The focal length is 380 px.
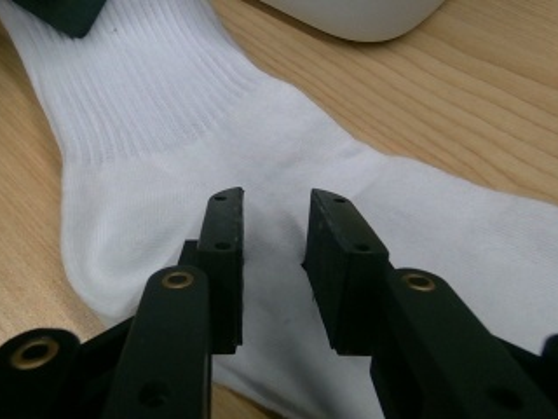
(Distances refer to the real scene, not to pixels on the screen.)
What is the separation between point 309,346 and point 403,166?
0.243ft

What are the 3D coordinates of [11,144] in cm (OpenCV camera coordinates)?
(-9.6, -2.3, 12.7)

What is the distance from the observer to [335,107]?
0.481 feet

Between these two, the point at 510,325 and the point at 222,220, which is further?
the point at 510,325

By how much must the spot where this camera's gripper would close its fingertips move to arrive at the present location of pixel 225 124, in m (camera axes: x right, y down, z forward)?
(-0.016, -0.034, 0.012)

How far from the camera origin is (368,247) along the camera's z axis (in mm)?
74

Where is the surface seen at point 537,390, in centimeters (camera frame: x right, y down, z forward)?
(3.2, 2.3, 5.0)

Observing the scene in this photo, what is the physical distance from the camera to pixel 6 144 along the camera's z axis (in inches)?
4.99

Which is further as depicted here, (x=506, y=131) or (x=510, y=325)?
(x=506, y=131)

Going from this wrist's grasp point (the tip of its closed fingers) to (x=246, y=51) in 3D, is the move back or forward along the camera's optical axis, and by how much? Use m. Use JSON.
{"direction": "forward", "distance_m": 0.046}

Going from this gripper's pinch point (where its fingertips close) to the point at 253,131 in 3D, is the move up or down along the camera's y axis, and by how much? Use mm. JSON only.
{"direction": "up", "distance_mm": 32}

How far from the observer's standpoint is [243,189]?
10.1cm

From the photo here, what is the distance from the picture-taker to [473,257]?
0.121 meters

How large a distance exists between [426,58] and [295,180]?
0.304 ft

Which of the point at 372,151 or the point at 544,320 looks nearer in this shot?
the point at 544,320

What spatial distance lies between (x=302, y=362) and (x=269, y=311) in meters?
0.013

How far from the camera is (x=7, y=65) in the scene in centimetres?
14.5

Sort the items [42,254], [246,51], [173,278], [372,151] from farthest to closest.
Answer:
1. [246,51]
2. [372,151]
3. [42,254]
4. [173,278]

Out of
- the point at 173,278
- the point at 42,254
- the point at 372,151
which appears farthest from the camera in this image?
the point at 372,151

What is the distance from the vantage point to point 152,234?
0.098 metres

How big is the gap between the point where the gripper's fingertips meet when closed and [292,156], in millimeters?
24

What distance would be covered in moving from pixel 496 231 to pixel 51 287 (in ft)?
0.448

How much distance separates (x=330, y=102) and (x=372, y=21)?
3.5 centimetres

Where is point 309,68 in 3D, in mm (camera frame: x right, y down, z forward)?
(12, -57, 156)

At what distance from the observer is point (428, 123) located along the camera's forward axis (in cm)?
14.6

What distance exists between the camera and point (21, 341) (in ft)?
0.180
